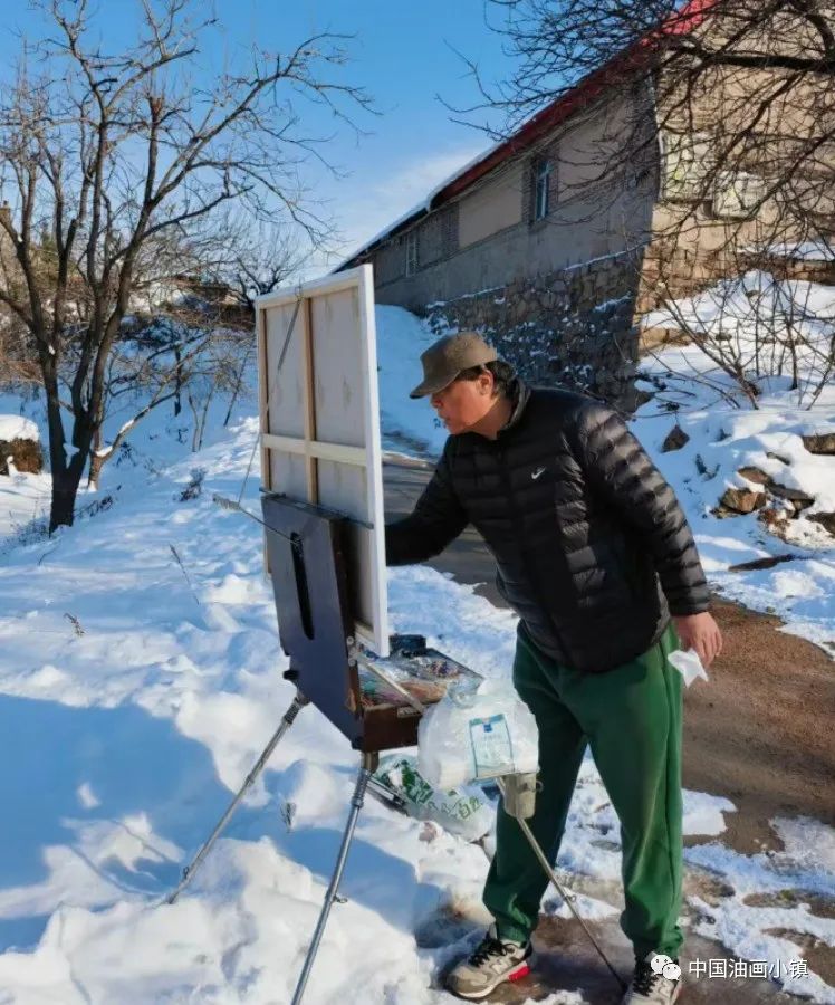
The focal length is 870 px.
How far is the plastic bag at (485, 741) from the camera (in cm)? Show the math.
Opposite edges: (418, 734), (538, 734)
True span ≈ 28.7 cm
Apparent span = 538 - 418 = 120 px
Distance = focal length * true span / apparent span = 870 * 28.7 / 120 = 208.1 cm
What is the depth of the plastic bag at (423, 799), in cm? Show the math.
Opposite edges: (376, 768), (494, 825)
True span ≈ 40.8 cm
Apparent span = sqrt((494 - 376)^2 + (825 - 768)^2) = 131 px
Distance = focal length * true span / apparent span = 870 * 40.8 / 131 = 271.0 cm
